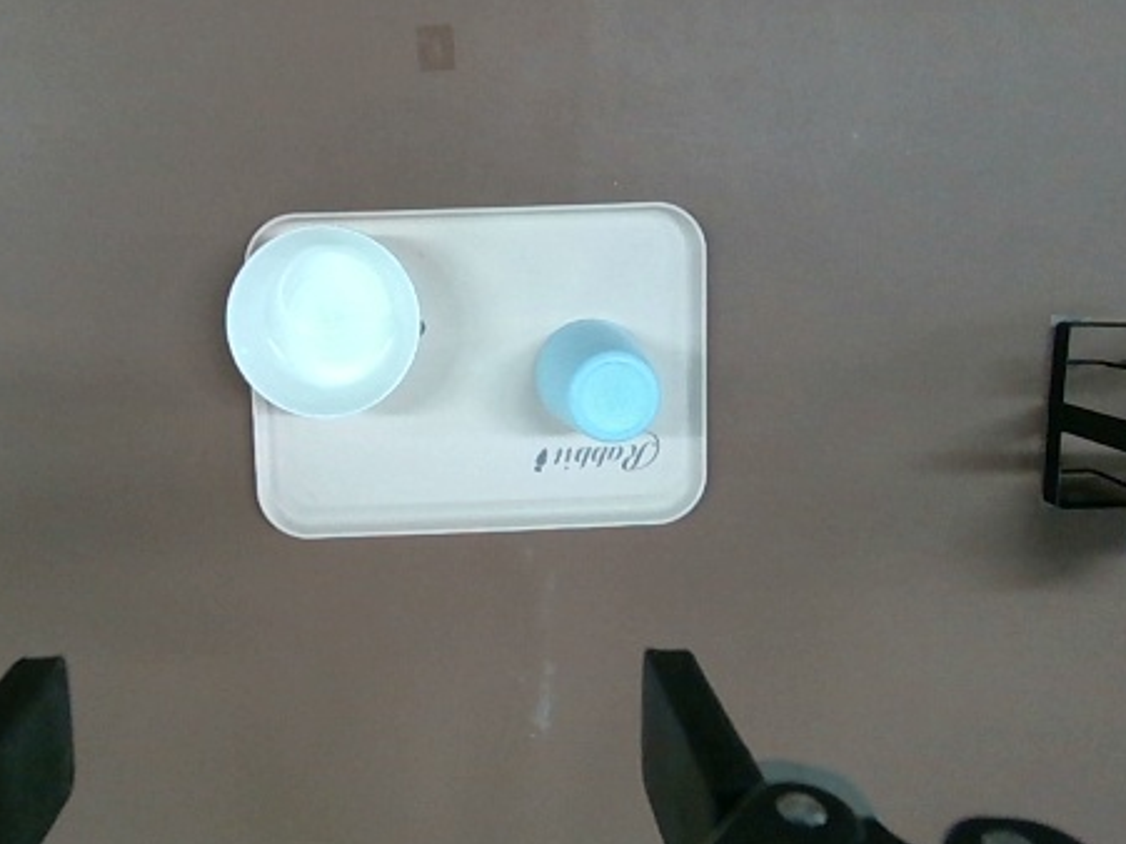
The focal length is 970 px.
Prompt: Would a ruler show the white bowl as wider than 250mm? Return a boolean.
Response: False

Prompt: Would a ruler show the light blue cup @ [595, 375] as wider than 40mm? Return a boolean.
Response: True

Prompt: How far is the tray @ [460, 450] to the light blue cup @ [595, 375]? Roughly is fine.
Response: Approximately 132mm.

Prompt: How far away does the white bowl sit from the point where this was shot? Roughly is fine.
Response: Approximately 633mm.

